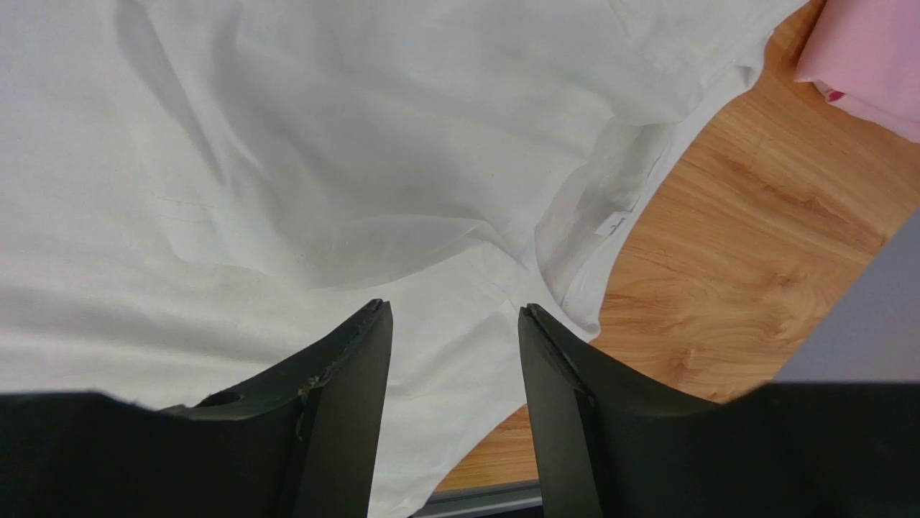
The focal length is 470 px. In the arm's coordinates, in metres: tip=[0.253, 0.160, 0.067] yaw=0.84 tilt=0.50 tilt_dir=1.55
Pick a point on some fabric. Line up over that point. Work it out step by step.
Fabric: at (857, 62)
Where the gripper would land: (402, 234)
Offset right in the picture ≈ 0.215 m
Offset up in the picture ≈ 0.055 m
Picture right, in the arm's axes = (cos(yaw), sin(yaw)) = (cos(0.84), sin(0.84)) = (0.667, 0.745)
Picture up, in the arm's axes = (-sin(yaw), cos(yaw)) = (-0.745, 0.667)
Move = offset right × picture right + offset up × picture up = 0.215 × (0.667, 0.745) + 0.055 × (-0.745, 0.667) = (0.102, 0.197) m
Target = tip + move = (0.253, 0.160) + (0.102, 0.197) = (0.355, 0.357) m
Length of the move = √(0.102² + 0.197²) = 0.222 m
Lined up before moving (within 0.02 m)? 0.222 ≥ 0.02, so no
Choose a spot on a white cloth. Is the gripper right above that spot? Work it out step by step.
White cloth: at (285, 159)
Where the gripper would land: (402, 234)
Offset right in the picture ≈ -0.039 m
Offset up in the picture ≈ 0.039 m
Picture right, in the arm's axes = (cos(yaw), sin(yaw)) = (cos(0.84), sin(0.84)) = (0.667, 0.745)
Picture up, in the arm's axes = (-sin(yaw), cos(yaw)) = (-0.745, 0.667)
Move = offset right × picture right + offset up × picture up = -0.039 × (0.667, 0.745) + 0.039 × (-0.745, 0.667) = (-0.055, -0.003) m
Target = tip + move = (0.253, 0.160) + (-0.055, -0.003) = (0.198, 0.157) m
Length of the move = √((-0.055)² + (-0.003)²) = 0.055 m
Lined up (within 0.02 m)? 0.055 ≥ 0.02, so no
